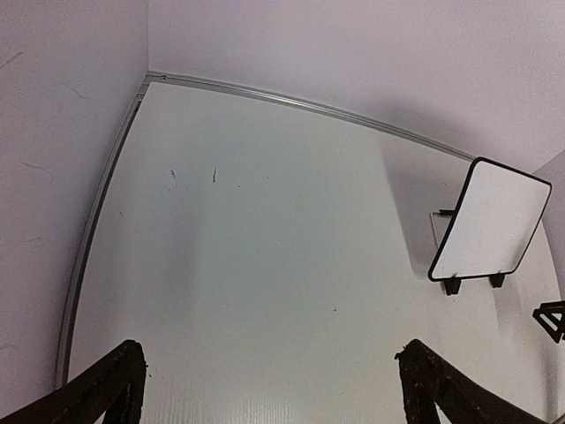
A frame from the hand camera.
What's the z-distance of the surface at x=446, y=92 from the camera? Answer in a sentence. Relative to the camera, the surface at x=446, y=92 sits at a depth of 545 mm.
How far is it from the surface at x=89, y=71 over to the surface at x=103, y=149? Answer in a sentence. A straight line from the surface at x=89, y=71 to the surface at x=103, y=149 would be 136 mm long.
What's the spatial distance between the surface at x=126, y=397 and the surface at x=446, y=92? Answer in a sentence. The Euclidean distance from the surface at x=126, y=397 to the surface at x=446, y=92 measures 700 mm.
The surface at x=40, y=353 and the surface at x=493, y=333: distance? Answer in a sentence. The surface at x=493, y=333 lies at a distance from the surface at x=40, y=353 of about 727 mm.
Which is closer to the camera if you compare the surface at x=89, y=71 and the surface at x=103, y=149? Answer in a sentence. For the surface at x=89, y=71 versus the surface at x=103, y=149, closer to the camera is the surface at x=89, y=71.
